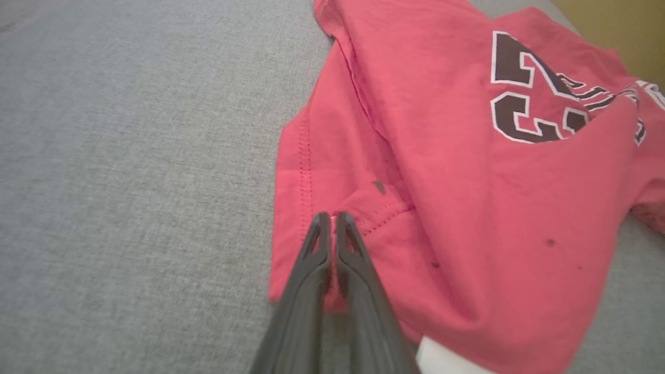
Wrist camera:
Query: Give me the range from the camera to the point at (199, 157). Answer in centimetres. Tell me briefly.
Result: The camera is separated from the point at (199, 157) by 11.8cm.
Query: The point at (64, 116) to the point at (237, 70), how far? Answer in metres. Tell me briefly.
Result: The direct distance between the point at (64, 116) and the point at (237, 70) works out to 0.092m.
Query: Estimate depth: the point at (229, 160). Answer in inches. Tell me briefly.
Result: Along the camera's viewing axis, the point at (229, 160) is 4.7in out.
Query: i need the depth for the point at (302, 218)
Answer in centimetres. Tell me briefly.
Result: The point at (302, 218) sits 10.7cm from the camera.
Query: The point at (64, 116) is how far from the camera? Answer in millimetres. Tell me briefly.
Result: The depth of the point at (64, 116) is 121mm.
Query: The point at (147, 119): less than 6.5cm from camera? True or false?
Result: false
